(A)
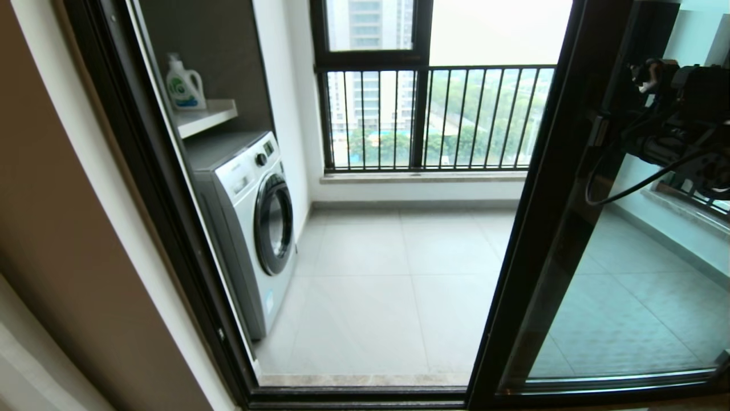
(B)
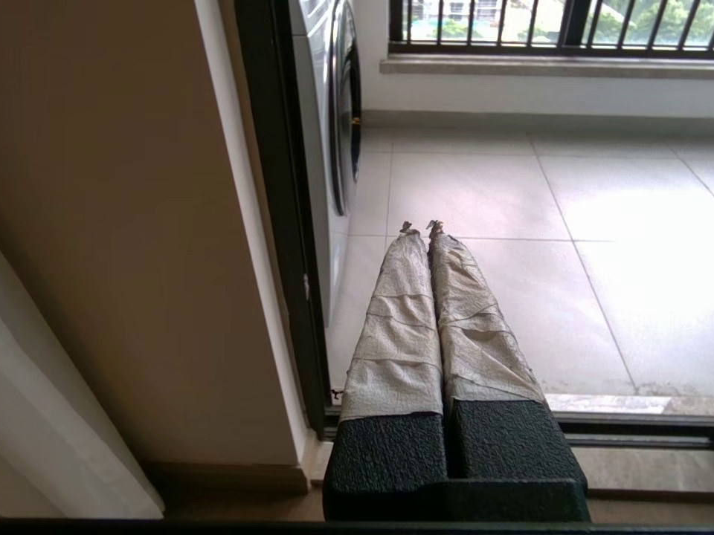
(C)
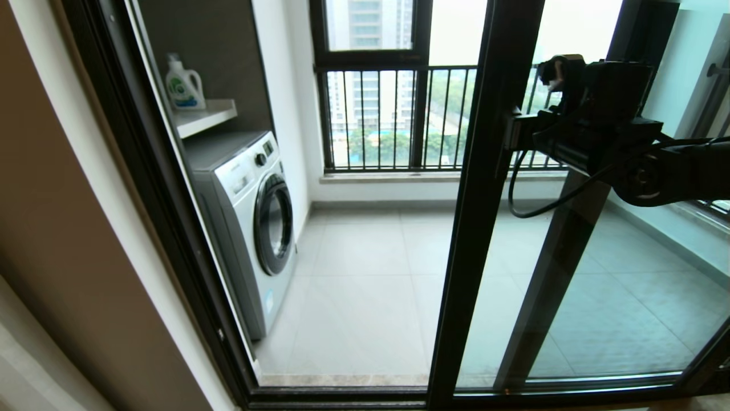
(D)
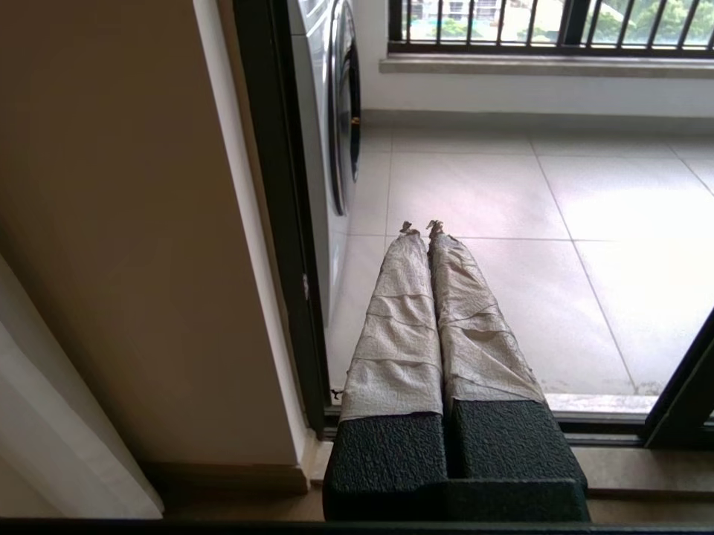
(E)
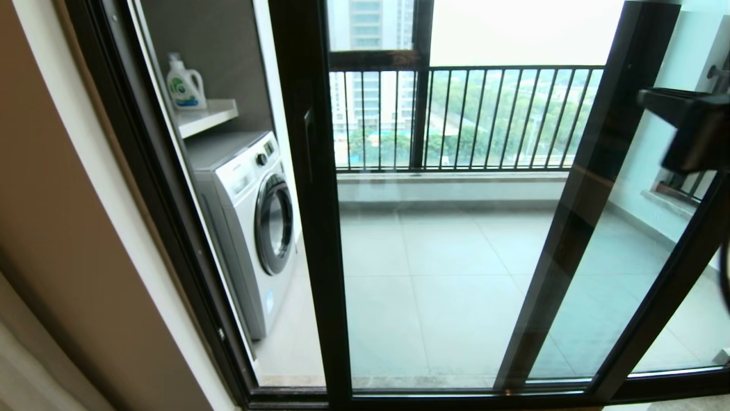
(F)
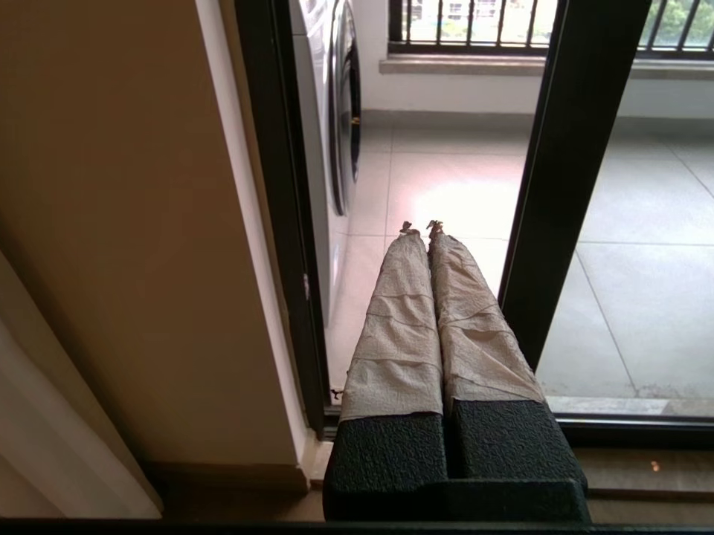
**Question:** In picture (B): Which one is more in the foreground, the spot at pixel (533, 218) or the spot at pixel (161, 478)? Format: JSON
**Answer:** {"estimate": "spot at pixel (161, 478)"}

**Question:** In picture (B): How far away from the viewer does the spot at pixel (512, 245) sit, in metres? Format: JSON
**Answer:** {"estimate_m": 1.85}

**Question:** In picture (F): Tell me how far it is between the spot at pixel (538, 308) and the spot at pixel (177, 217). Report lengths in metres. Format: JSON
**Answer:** {"estimate_m": 0.57}

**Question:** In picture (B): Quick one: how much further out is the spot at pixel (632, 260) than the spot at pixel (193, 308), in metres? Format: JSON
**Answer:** {"estimate_m": 0.93}

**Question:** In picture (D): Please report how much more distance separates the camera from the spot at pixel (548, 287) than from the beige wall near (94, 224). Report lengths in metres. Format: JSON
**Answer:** {"estimate_m": 0.95}

